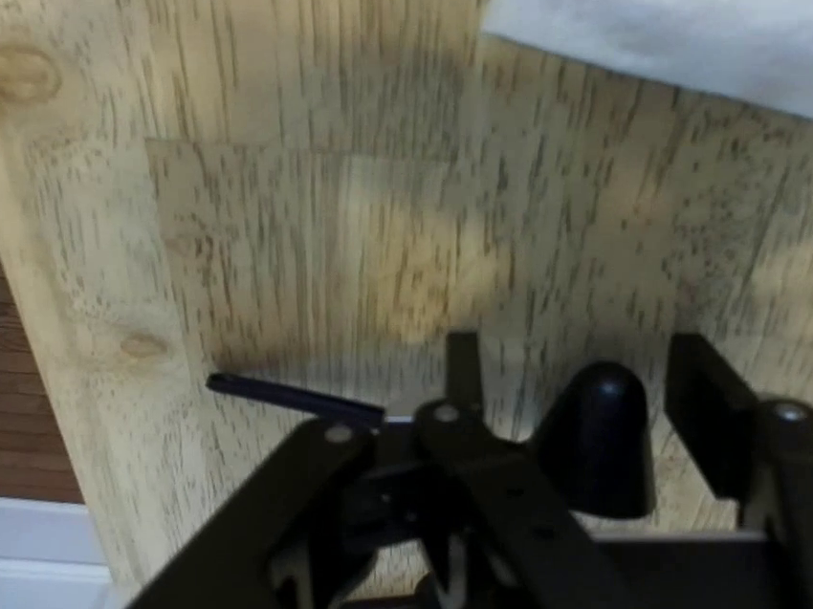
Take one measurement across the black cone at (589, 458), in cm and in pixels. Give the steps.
True size ~ 3.3 cm
Endpoints: (582, 370), (594, 514)
Size in pixels = sqrt((594 - 582)**2 + (514 - 370)**2) = 144 px
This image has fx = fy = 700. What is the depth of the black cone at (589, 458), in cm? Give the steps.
Depth = focal length * true size / size in pixels = 700 * 3.3 / 144 = 16.0 cm
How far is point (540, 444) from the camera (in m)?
0.17
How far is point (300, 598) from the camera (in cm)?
9.6
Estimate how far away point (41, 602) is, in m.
1.47
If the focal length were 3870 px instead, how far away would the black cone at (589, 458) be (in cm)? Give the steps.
Depth = focal length * true size / size in pixels = 3870 * 3.3 / 144 = 88.7 cm
